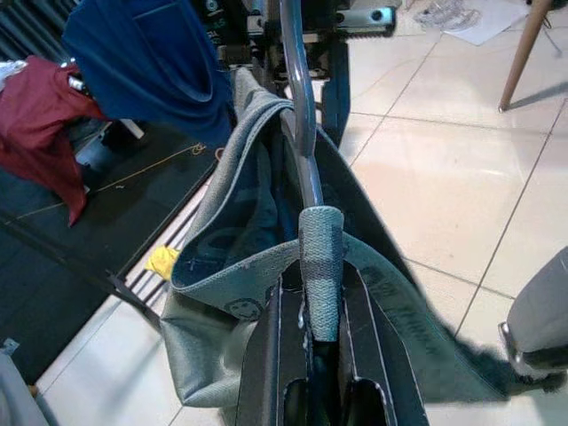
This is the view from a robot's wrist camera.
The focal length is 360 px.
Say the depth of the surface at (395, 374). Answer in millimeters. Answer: The camera is 67mm from the surface at (395, 374).
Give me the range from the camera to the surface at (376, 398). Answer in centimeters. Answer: That's 6.3cm.
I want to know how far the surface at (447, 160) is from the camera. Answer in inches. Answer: Maybe 40.5in.
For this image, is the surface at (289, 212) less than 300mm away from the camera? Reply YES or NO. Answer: YES
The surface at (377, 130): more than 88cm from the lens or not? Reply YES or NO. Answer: YES
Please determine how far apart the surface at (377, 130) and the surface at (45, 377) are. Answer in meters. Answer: Estimated: 1.309m.
